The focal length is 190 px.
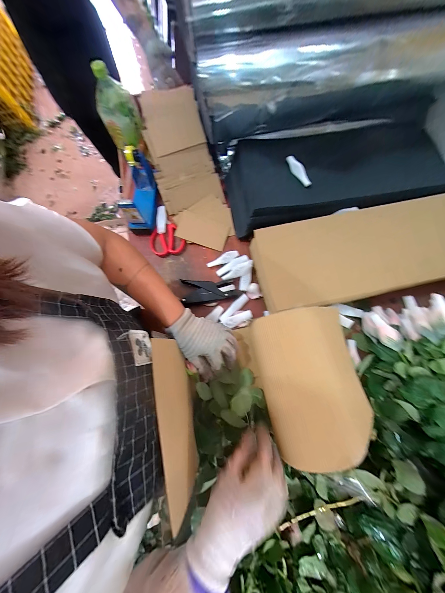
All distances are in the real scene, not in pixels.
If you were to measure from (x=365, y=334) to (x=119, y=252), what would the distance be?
57.2cm

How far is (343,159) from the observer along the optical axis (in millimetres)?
498

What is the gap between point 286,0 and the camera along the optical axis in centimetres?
28.1

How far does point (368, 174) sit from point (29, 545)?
77.5 cm

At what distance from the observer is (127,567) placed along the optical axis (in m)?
0.195

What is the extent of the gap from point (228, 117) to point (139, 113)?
0.290m

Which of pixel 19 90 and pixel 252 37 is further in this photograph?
pixel 19 90

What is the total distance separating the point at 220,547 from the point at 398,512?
0.390m

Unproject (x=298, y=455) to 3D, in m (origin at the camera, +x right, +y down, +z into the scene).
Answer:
(0.102, 0.215, 0.262)

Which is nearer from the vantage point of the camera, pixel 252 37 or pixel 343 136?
pixel 252 37

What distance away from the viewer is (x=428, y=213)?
47.9cm

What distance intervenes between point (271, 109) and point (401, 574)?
3.104 feet

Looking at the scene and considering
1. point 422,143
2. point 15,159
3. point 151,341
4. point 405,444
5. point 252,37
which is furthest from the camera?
point 15,159

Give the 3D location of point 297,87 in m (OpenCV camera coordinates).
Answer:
(0.162, -0.453, 0.420)

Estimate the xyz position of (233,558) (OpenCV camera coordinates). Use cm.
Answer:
(1.3, 29.5, 21.8)

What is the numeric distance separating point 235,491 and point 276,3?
0.657 metres

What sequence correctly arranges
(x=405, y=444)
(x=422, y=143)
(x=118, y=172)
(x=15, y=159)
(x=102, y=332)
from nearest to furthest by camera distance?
(x=102, y=332)
(x=405, y=444)
(x=422, y=143)
(x=118, y=172)
(x=15, y=159)

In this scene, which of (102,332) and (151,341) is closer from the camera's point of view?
(102,332)

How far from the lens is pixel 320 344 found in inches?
12.88

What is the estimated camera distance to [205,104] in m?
0.431

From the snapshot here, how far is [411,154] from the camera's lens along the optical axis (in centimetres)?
50.0

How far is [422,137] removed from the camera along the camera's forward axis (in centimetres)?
51.1

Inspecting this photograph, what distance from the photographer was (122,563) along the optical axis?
188 mm
